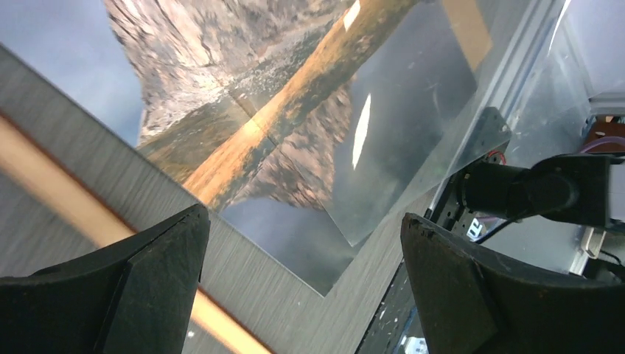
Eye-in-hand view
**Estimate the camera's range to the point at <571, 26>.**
19.0 inches

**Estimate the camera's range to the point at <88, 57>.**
7.1 inches

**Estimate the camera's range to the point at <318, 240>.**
11.5 inches

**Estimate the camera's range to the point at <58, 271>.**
2.9 inches

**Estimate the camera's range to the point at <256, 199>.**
9.9 inches

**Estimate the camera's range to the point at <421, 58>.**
12.7 inches

